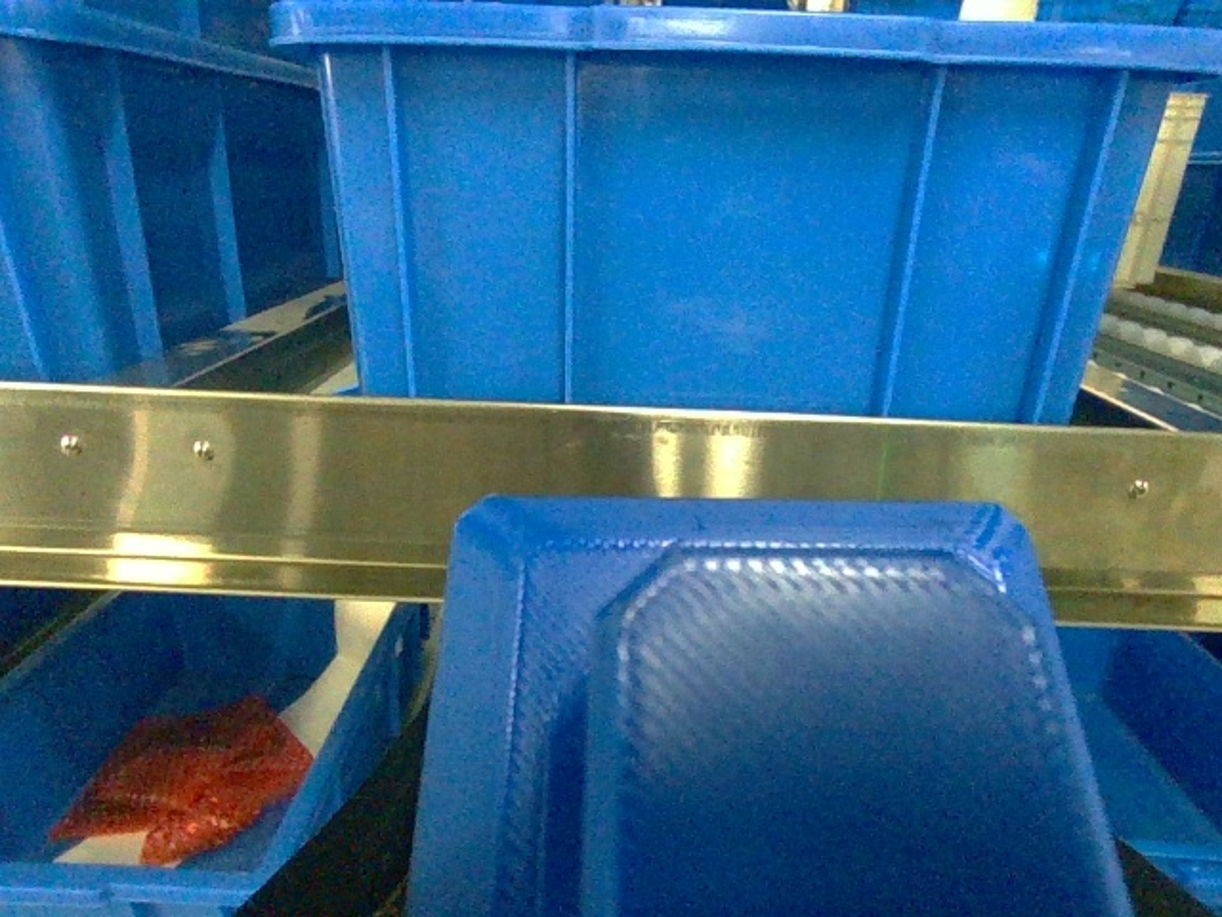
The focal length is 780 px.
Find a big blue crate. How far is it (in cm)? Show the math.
Pixel: (680, 209)
Edge pixels: (337, 193), (1124, 226)
Size in pixels = √((1124 − 337)² + (226 − 193)²) = 788 px
True size ≈ 30.9 cm
Distance from the camera = focal length × true size / size in pixels = 780 × 30.9 / 788 = 30.6 cm
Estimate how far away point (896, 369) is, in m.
0.326
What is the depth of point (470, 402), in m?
0.290
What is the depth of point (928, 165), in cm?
29.1
